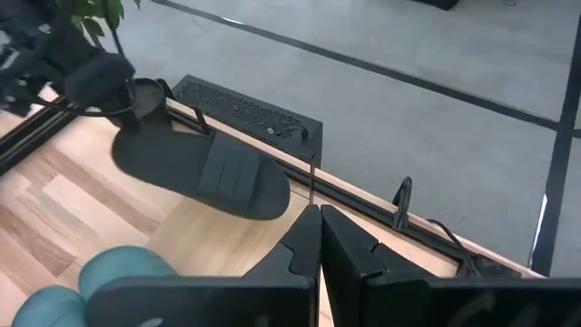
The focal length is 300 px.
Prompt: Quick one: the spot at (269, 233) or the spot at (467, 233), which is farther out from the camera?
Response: spot at (467, 233)

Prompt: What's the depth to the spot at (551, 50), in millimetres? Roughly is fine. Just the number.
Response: 2014

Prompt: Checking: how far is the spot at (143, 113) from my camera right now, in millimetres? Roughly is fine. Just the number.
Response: 556

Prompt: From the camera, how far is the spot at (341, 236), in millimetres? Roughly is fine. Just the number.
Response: 78

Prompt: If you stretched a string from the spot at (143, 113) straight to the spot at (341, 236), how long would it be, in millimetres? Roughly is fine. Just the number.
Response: 572

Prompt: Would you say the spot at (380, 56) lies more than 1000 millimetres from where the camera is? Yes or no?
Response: Yes.

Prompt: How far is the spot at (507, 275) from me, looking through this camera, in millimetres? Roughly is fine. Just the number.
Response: 436

